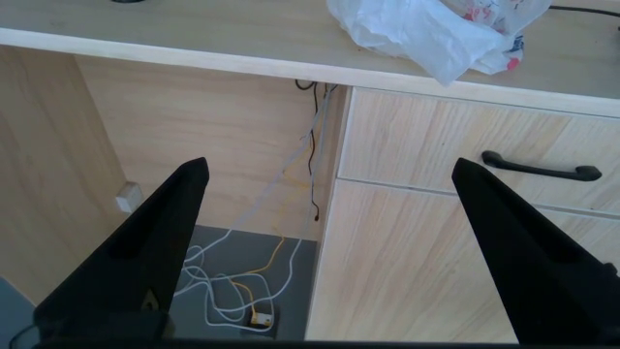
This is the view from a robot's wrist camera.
[request] Please give distance of the surface at 515,116 from the drawer handle at 541,170. Measure in centimetres.
[reply] around 6.5 centimeters
[request] Depth to the surface at 583,192, please. Measure in centimetres.
[reply] around 33.7 centimeters
[request] Say which is more distant from the camera: the surface at 379,289 or the drawer handle at 541,170.
[reply] the surface at 379,289
[request] What's the depth to the surface at 432,194? Measure in centimetres.
[reply] around 36.6 centimeters
[request] So how far is the surface at 93,15 from the surface at 432,194? Measure in centimetres.
[reply] around 41.6 centimeters
[request] For the surface at 208,212 and the surface at 93,15, whose distance to the camera is larger?
[reply] the surface at 208,212
[request] Check whether the distance from the camera to the surface at 515,116 is below 70 centimeters. (Y/N)
[reply] Y
